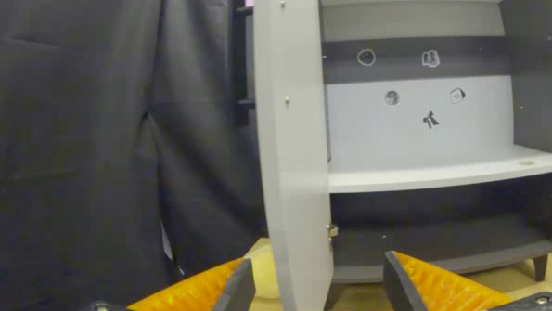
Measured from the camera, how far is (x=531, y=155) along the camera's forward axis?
18.30 inches

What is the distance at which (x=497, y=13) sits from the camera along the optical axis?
1.830 feet

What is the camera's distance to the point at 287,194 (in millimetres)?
252

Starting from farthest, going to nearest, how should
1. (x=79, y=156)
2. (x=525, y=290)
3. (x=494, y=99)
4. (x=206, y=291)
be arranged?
(x=79, y=156) > (x=494, y=99) > (x=525, y=290) > (x=206, y=291)

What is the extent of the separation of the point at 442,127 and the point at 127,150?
3.191 feet

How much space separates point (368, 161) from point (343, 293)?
367 millimetres

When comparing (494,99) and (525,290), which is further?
(494,99)

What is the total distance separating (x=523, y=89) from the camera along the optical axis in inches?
20.82

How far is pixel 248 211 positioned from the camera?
1.050 metres

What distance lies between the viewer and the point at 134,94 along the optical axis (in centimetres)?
96.6

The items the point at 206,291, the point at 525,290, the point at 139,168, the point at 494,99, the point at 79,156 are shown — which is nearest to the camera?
the point at 206,291

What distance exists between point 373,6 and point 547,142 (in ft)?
1.951

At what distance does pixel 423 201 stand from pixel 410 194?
0.145 feet

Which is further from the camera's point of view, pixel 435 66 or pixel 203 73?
pixel 203 73

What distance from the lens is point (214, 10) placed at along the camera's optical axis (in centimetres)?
100.3

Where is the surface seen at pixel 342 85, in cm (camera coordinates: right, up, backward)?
(17.2, 20.3, -73.0)

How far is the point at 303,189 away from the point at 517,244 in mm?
525

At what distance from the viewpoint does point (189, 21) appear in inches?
40.12

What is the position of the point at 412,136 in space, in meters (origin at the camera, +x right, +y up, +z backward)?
(0.351, 0.049, -0.708)

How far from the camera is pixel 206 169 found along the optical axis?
3.395 ft

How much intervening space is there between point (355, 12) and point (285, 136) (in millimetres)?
623

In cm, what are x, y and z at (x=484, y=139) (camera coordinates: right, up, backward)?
(55.5, 2.7, -65.4)
